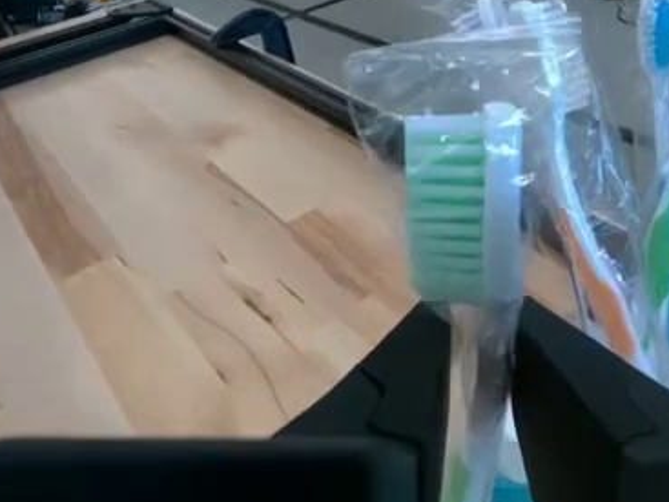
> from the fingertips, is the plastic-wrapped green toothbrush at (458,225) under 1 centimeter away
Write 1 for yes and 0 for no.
0
